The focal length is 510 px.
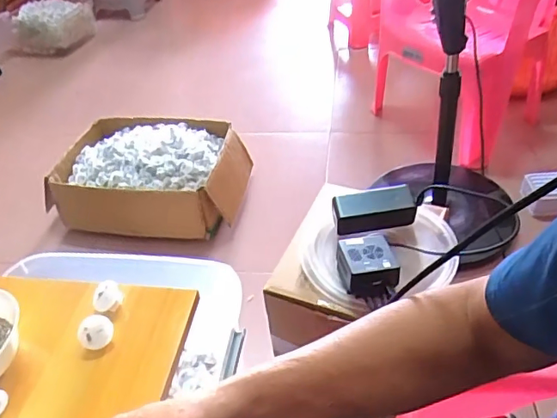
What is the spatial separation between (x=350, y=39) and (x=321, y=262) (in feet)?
4.324

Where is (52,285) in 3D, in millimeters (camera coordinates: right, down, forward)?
(-252, 86, 565)

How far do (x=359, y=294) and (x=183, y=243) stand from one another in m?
0.600

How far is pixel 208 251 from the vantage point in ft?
3.924

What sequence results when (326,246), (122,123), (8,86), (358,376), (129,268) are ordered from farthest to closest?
(8,86) → (122,123) → (129,268) → (326,246) → (358,376)

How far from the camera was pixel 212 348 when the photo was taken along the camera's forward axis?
1.000m

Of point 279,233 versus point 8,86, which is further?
point 8,86

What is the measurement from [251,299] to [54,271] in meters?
0.409

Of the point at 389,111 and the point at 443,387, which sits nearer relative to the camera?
the point at 443,387

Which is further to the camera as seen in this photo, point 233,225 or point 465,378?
point 233,225

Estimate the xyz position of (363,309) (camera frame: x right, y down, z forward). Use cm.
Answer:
(12.1, 14.3, 72.3)

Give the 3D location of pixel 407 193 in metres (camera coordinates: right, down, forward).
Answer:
(0.205, -0.024, 0.808)

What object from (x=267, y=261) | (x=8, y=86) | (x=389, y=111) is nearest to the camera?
(x=267, y=261)

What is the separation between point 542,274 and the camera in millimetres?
321

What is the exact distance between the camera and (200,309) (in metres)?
0.962

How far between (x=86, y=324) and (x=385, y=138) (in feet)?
3.669

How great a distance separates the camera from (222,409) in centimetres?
36.4

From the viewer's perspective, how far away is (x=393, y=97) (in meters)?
1.781

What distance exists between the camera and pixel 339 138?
1465 millimetres

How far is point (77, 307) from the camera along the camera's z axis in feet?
1.813

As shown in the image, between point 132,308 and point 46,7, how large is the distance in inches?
66.64

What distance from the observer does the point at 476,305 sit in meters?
0.398

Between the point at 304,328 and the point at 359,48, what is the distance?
136.0 cm
